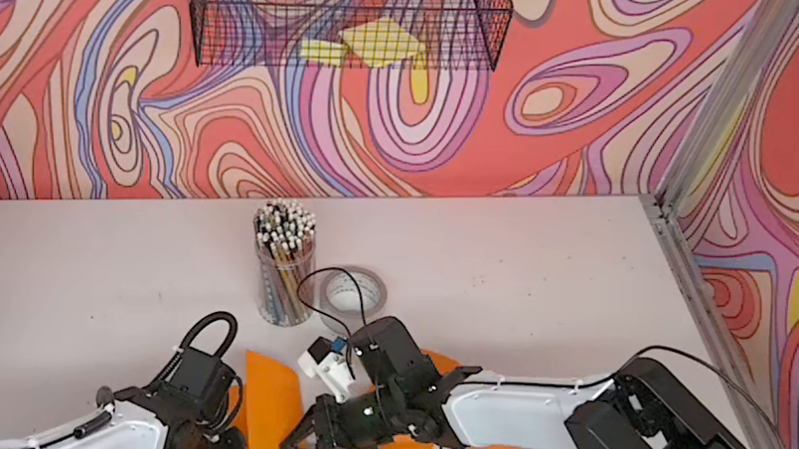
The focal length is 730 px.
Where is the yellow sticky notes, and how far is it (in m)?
(377, 41), 0.931 m
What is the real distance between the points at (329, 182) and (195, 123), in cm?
25.2
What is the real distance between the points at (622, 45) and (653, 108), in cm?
14.0
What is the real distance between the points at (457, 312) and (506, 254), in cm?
15.3
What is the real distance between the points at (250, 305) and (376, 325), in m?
0.313
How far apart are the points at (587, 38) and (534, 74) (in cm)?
8.9
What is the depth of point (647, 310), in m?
1.095
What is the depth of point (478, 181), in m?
1.255
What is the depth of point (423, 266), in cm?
114.3
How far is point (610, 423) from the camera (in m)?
0.530
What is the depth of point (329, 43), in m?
0.839
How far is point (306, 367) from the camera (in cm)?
90.2
